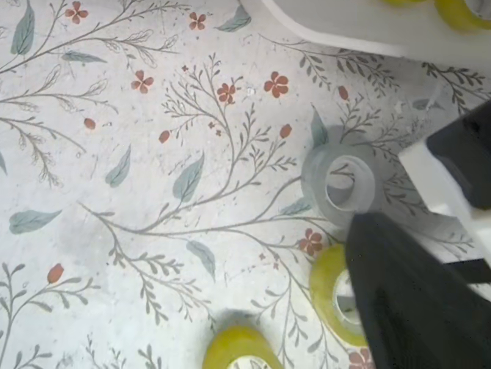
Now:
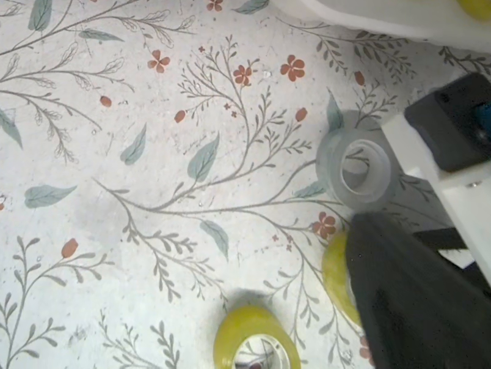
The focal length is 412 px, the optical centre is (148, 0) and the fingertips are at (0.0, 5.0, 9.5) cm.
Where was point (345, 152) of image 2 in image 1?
[330, 167]
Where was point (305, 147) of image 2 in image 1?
[290, 164]
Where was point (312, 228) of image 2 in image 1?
[299, 245]
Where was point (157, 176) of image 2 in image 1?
[143, 198]
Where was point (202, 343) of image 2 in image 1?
[190, 365]
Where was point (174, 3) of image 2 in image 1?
[156, 22]
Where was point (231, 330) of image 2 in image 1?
[218, 351]
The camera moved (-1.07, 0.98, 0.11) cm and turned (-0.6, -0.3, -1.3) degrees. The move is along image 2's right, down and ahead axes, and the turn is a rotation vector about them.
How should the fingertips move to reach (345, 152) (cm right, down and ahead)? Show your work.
Same point in image 1: (330, 167)
Lens distortion: small
Corrected for the turn = (330, 167) rotated by (0.6, 0.3, 1.3) degrees = (328, 166)
Shift in x = 328 - 345 = -17 px
Pixels from centre = 328 - 148 = 180 px
Depth = (focal length * move right - pixels from centre * move ahead) / shift = (412 * (-1.07) - 180 * 0.11) / (-17) = (-440.84 - 19.8) / (-17) = -460.64 / (-17) = 27.1 cm
Right of the camera ≈ 13.0 cm
Down from the camera ≈ 9.3 cm
From the fingertips = (right, down, depth) - fingertips = (13.0, 9.3, 27.1) - (0.0, 5.0, 9.5) = (13.0, 4.3, 17.6) cm
If I closed now, would that point be between the fingertips? no
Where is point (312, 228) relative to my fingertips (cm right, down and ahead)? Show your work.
Same point in image 1: (299, 245)
Lens distortion: small
Corrected for the turn = (299, 245) rotated by (0.6, 0.3, 1.3) degrees = (295, 243)
Shift in x = 295 - 312 = -17 px
Pixels from centre = 295 - 148 = 147 px
Depth = (focal length * move right - pixels from centre * move ahead) / shift = (412 * (-1.07) - 147 * 0.11) / (-17) = (-440.84 - 16.17) / (-17) = -457.01 / (-17) = 26.9 cm
Right of the camera ≈ 10.7 cm
Down from the camera ≈ 13.9 cm
From the fingertips = (right, down, depth) - fingertips = (10.7, 13.9, 26.9) - (0.0, 5.0, 9.5) = (10.7, 8.9, 17.4) cm
If I closed now, would that point be between the fingertips? no
